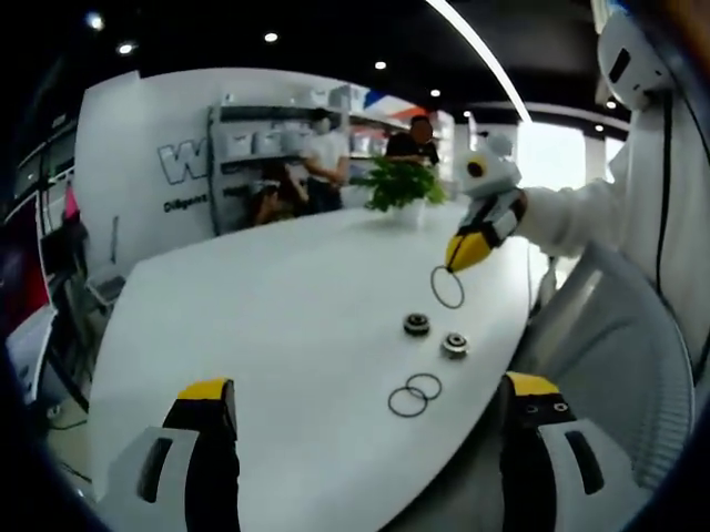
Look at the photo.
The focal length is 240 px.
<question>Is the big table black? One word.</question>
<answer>White.</answer>
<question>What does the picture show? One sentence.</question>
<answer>A robot gripper holds a thin black ring over a white table with two more rings and two small round metal parts, with a plant and people in the background.</answer>
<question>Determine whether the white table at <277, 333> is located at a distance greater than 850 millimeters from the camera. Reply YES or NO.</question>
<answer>NO</answer>
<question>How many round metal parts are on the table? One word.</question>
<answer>Two</answer>
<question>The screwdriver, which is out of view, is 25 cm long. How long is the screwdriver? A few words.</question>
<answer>25 cm long.</answer>
